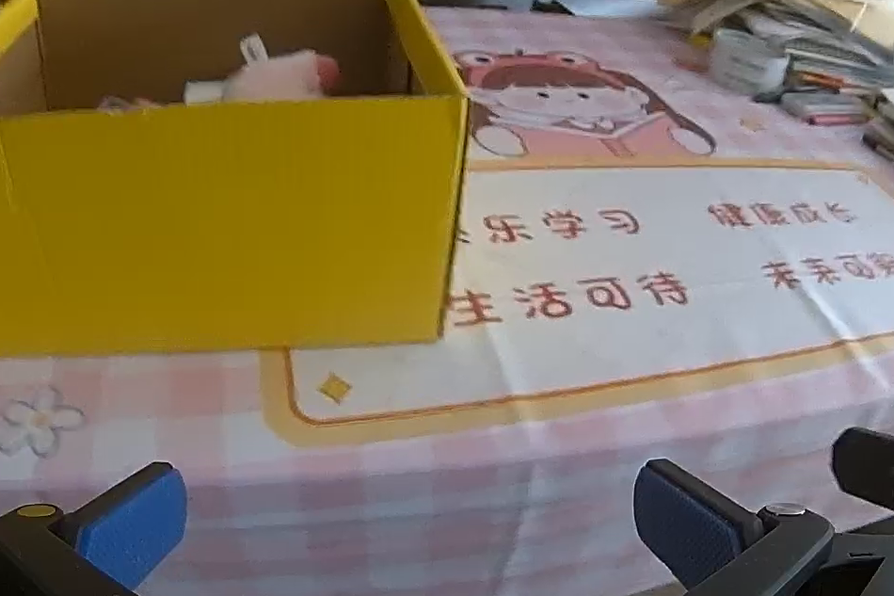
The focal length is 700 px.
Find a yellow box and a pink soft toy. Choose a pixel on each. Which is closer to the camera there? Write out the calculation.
Yellow box: at (51, 223), depth ≈ 24.5 cm
Pink soft toy: at (302, 74), depth ≈ 35.9 cm
Depths: 24.5 < 35.9
Closer to the camera: yellow box
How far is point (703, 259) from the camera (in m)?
0.389
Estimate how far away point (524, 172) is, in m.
0.448
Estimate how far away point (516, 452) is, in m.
0.274
